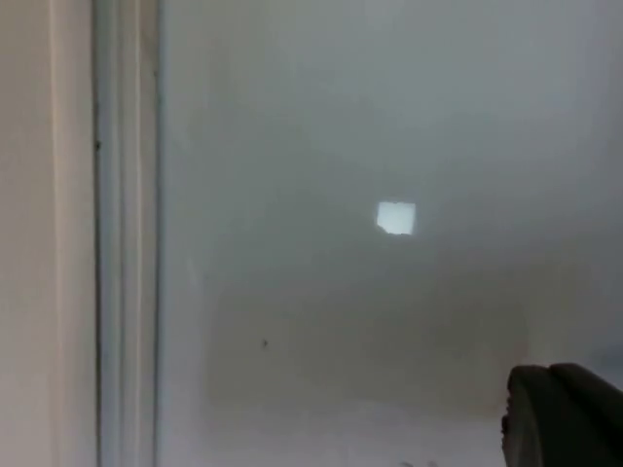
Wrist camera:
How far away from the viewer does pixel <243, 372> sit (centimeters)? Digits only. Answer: 12.0
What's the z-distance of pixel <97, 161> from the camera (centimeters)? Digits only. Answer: 10.8
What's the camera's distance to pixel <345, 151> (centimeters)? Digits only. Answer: 11.8
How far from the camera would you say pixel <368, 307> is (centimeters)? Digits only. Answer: 12.4
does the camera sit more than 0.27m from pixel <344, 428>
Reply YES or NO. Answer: NO
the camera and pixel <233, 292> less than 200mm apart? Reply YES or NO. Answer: YES
